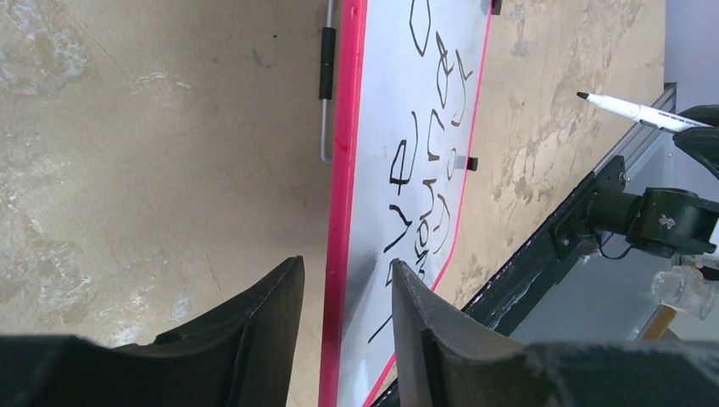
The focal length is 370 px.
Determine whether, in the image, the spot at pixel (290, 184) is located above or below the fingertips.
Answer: Above.
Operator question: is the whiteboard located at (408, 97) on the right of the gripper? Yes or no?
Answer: Yes.
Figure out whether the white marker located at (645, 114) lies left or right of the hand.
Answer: Right.
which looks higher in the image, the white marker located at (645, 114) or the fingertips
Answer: The white marker located at (645, 114).
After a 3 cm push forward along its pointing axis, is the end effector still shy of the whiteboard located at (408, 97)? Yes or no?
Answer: Yes.
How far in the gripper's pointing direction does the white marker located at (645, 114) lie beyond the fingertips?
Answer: 97 mm.
